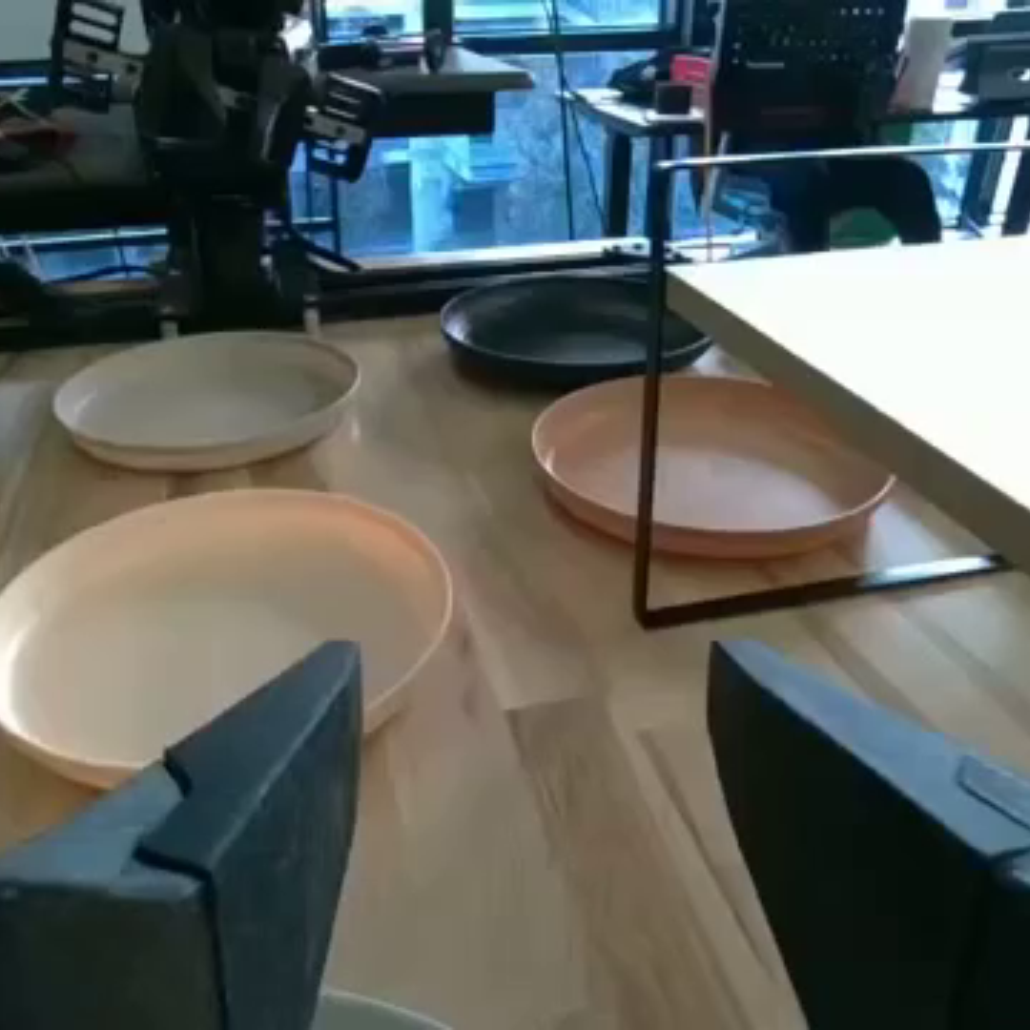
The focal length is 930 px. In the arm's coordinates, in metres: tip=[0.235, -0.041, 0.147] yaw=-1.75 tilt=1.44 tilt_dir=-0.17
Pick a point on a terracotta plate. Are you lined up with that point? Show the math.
Terracotta plate: pixel (713, 462)
Spot straight below the gripper: below the image
Gap right in the image ≈ 0.127 m
Gap up in the image ≈ 0.384 m
Image right, in the arm's axes = (cos(yaw), sin(yaw)) = (cos(-1.75), sin(-1.75)) = (-0.178, -0.984)
Image up, in the arm's axes = (-sin(yaw), cos(yaw)) = (0.984, -0.178)
Move = gap right · image right + gap up · image up = 0.127 · (-0.178, -0.984) + 0.384 · (0.984, -0.178) = (0.355, -0.193) m
New position = tip + move = (0.235, -0.041) + (0.355, -0.193) = (0.590, -0.234) m
Distance to move = √(0.355² + (-0.193)²) = 0.404 m
Lined up (within 0.02 m)? 0.404 ≥ 0.02, so no
